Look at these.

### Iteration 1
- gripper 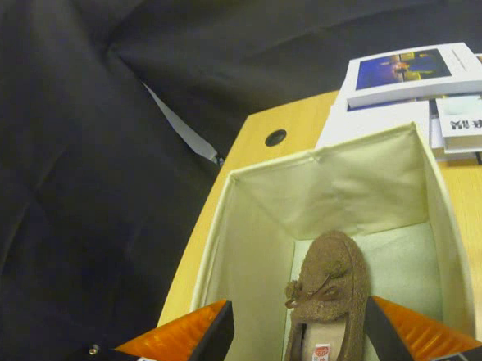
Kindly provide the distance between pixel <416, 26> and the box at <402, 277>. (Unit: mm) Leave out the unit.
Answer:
618
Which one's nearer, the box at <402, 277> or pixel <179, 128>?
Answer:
box at <402, 277>

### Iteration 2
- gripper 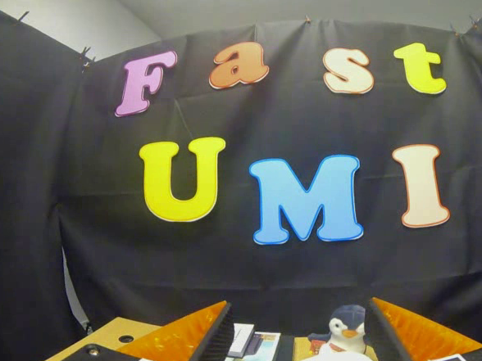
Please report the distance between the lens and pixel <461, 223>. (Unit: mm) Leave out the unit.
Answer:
661
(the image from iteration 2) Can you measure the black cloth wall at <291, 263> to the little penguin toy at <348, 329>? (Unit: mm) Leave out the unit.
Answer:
364
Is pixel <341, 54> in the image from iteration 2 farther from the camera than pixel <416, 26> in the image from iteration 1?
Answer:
Yep.
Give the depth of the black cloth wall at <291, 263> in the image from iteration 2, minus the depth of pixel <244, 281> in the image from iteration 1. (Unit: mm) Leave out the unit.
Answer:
574
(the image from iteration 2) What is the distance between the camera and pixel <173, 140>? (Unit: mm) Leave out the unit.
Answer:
989
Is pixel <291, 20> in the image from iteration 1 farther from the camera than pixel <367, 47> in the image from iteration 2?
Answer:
Nope.
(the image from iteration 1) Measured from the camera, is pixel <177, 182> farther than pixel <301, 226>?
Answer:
Yep.
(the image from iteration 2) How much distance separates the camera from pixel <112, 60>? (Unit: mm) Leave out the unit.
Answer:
1141
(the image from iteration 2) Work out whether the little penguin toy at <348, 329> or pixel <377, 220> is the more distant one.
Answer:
pixel <377, 220>
